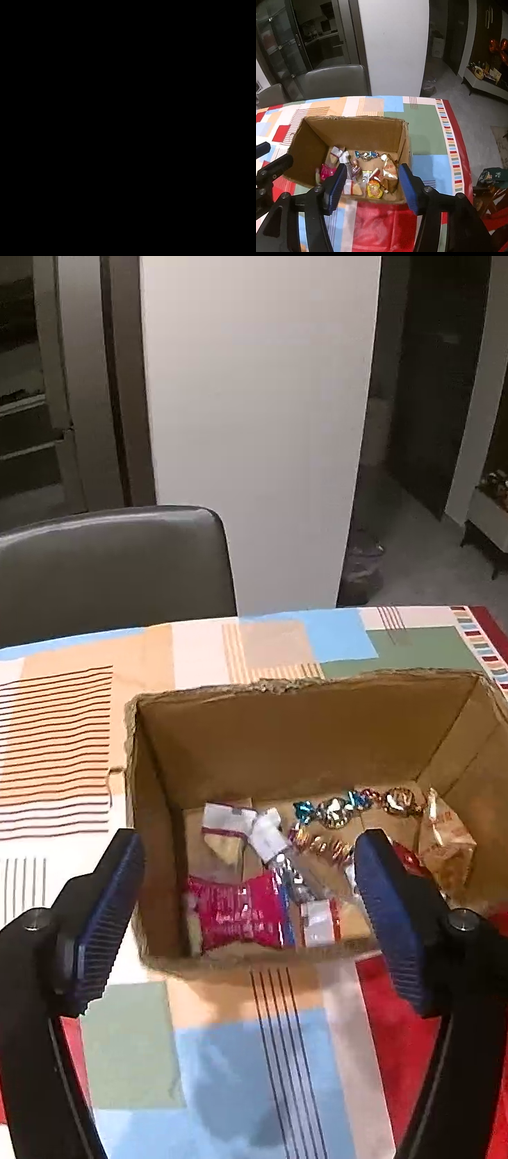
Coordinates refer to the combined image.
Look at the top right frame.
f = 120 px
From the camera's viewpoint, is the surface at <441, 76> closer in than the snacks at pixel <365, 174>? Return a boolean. false
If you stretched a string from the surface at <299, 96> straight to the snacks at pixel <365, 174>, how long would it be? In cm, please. 191.8cm
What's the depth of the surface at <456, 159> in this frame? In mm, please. 314mm
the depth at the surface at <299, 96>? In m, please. 1.569m
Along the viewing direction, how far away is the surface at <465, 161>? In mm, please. 304mm
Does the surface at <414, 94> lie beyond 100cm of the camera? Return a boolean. true
